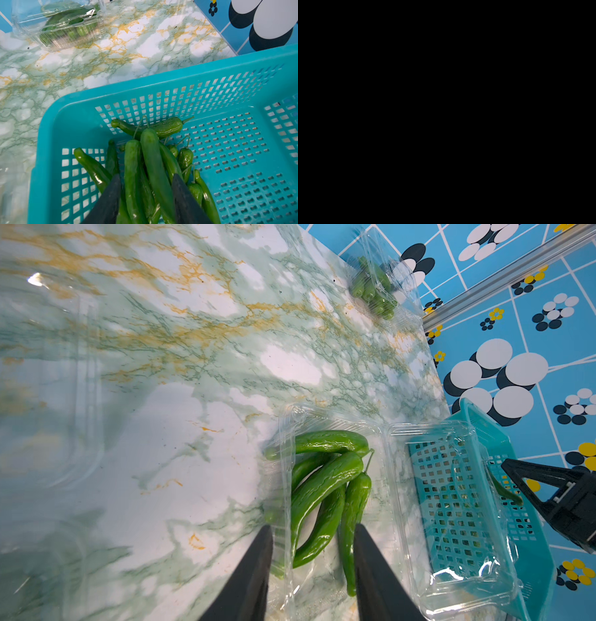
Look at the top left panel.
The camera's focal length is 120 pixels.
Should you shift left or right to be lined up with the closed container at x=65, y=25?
left
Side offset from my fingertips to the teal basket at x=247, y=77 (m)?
right 0.135
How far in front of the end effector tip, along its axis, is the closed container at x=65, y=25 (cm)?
24.1
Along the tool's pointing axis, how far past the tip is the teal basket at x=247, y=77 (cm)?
10.1
